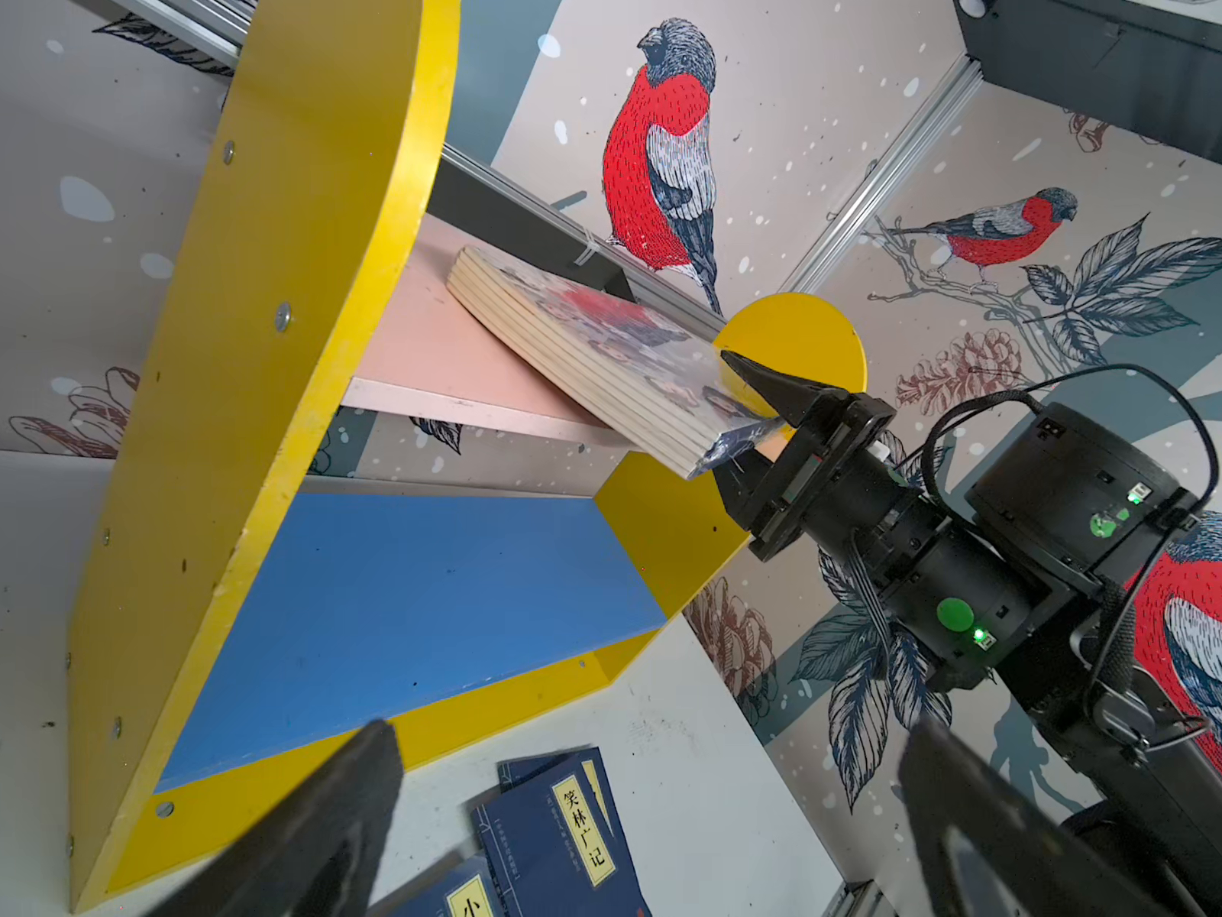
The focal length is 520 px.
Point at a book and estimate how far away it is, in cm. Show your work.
Pixel: (557, 864)
Opposite edges: (494, 878), (612, 835)
Apparent span = √((612 − 494)² + (878 − 835)²) = 126 px
True span ≈ 12.8 cm
Distance from the camera = focal length × true span ÷ apparent span = 520 × 12.8 ÷ 126 = 52.8 cm
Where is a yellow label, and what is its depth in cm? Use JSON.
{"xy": [567, 791], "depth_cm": 55.1}
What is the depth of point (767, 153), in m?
0.742
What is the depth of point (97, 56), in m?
0.366
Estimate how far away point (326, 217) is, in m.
0.175
